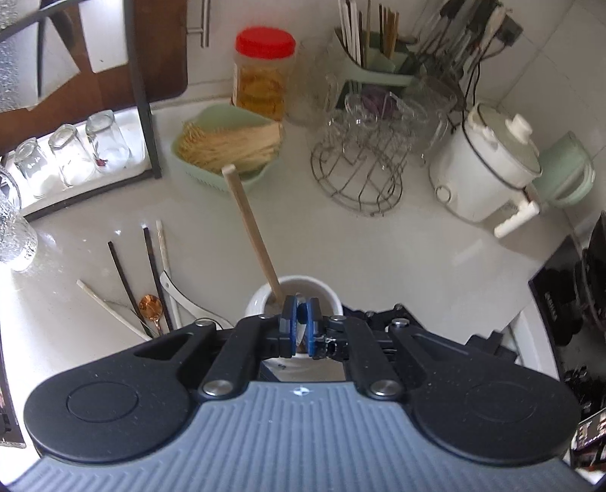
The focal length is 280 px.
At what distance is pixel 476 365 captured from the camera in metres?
0.062

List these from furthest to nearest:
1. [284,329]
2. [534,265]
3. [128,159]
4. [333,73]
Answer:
[534,265] > [333,73] > [128,159] > [284,329]

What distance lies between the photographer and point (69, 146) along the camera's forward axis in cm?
28.9

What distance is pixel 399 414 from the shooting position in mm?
50

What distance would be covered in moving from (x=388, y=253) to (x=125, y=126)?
485 mm

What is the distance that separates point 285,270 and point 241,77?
11.88 inches

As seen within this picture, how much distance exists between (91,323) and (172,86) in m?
0.344

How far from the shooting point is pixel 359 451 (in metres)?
0.041

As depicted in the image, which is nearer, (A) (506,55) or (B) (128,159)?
(B) (128,159)

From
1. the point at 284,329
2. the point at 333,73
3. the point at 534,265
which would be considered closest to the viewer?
the point at 284,329

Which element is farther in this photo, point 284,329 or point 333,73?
point 333,73

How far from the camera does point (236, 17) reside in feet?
1.120

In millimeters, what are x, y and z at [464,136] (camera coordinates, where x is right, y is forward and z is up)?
(280, 413, 177)

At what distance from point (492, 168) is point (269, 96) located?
15.10 inches

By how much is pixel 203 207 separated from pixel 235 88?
0.207 metres

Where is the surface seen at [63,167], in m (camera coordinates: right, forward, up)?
(-0.379, 0.320, 0.112)

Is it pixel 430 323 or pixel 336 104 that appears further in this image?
pixel 336 104

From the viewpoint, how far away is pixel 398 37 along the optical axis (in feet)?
1.451

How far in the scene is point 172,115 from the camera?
0.449 metres

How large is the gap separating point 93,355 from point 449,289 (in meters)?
0.531

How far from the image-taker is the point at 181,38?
0.291 metres

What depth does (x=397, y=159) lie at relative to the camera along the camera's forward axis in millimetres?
519

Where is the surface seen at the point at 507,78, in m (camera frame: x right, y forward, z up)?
(0.725, 0.685, 0.565)
